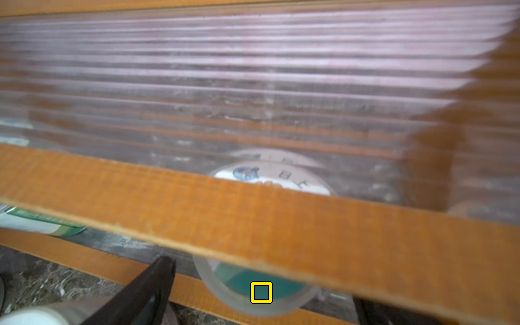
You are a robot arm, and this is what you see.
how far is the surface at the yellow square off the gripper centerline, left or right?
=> Right 1 millimeter
